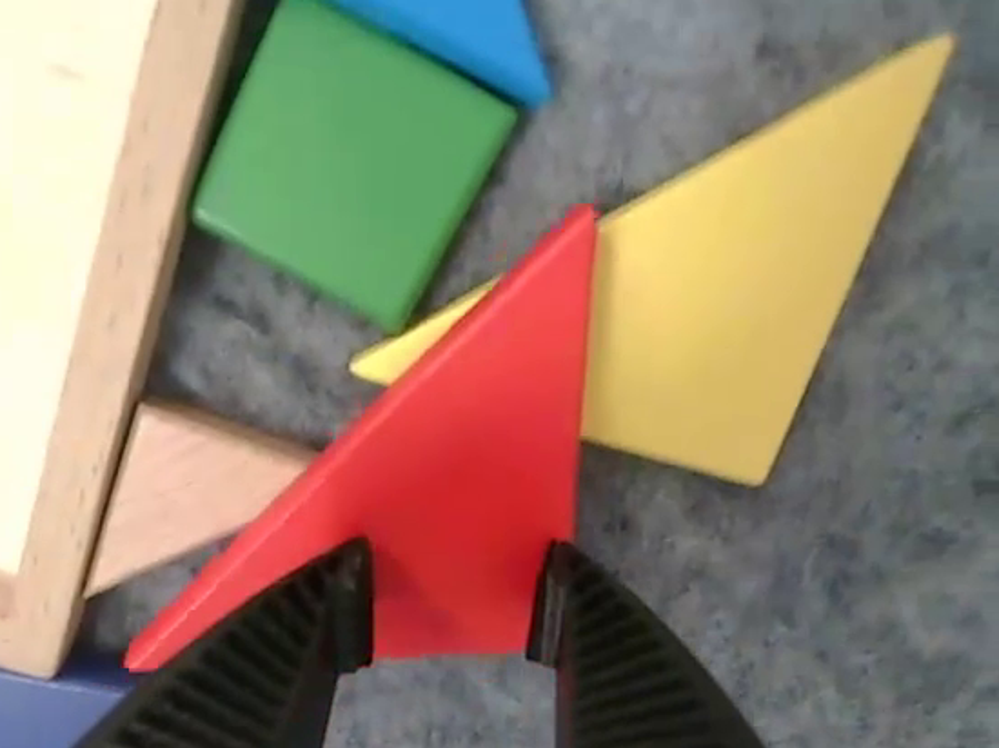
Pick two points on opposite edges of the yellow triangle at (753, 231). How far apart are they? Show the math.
Real size ~ 3.3 cm
Edges: (658, 190), (855, 275)
Size in the image = sqrt((855 - 658)**2 + (275 - 190)**2) = 215 px
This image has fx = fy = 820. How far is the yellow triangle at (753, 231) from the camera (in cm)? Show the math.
Depth = focal length * real size / size in the image = 820 * 3.3 / 215 = 12.6 cm
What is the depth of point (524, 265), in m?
0.118
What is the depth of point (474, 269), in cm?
12.9
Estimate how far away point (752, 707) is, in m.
0.151
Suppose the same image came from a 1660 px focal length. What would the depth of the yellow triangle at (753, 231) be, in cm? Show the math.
Depth = focal length * real size / size in the image = 1660 * 3.3 / 215 = 25.5 cm
